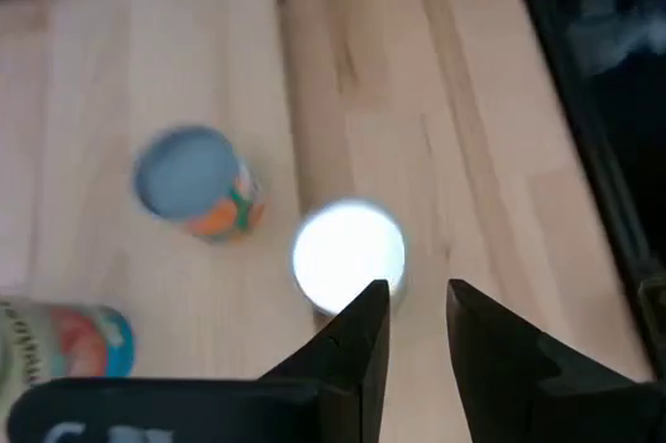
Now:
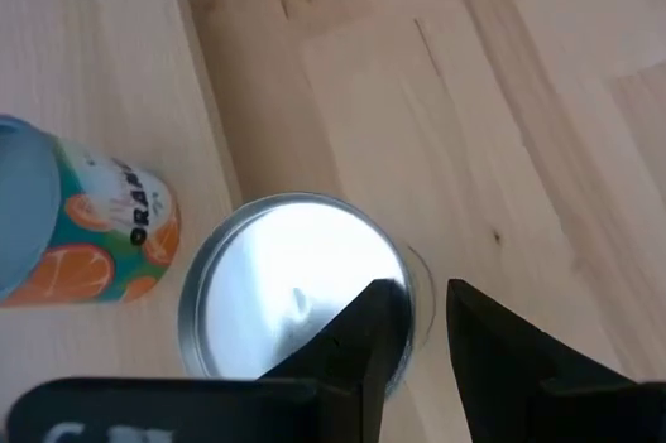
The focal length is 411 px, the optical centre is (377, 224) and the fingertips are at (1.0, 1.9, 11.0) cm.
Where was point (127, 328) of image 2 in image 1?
[219, 263]
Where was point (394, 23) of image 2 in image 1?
[408, 113]
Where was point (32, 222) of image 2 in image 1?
[209, 186]
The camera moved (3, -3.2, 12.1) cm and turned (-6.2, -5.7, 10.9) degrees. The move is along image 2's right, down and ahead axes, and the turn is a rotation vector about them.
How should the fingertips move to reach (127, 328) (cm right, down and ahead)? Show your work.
Match in image 1: (219, 263)
Lens distortion: small
Corrected for the turn = (219, 263) rotated by (6.2, 5.7, -10.9) degrees = (271, 242)
Disparity in x = 271 − 127 = 144 px
Pixels from centre = 271 − 377 = -106 px
Depth = (focal length × move right − pixels from centre × move ahead) / disparity = (411 × 3 − (-106) × 12.1) / 144 = (1233 − (-1282.6)) / 144 = 2515.6 / 144 = 17.5 cm
Right of the camera ≈ -10.8 cm
Down from the camera ≈ 4.5 cm
Offset = (right, down, depth) − fingertips = (-10.8, 4.5, 17.5) − (1.0, 1.9, 11.0) = (-11.8, 2.6, 6.5) cm
Between the fingers? no
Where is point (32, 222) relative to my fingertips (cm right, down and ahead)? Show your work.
Match in image 1: (209, 186)
Lens distortion: small
Corrected for the turn = (209, 186) rotated by (6.2, 5.7, -10.9) degrees = (245, 171)
Disparity in x = 245 − 32 = 213 px
Pixels from centre = 245 − 377 = -132 px
Depth = (focal length × move right − pixels from centre × move ahead) / disparity = (411 × 3 − (-132) × 12.1) / 213 = (1233 − (-1597.2)) / 213 = 2830.2 / 213 = 13.3 cm
Right of the camera ≈ -11.4 cm
Down from the camera ≈ 0.0 cm
Offset = (right, down, depth) − fingertips = (-11.4, 0.0, 13.3) − (1.0, 1.9, 11.0) = (-12.4, -1.9, 2.3) cm
Between the fingers? no
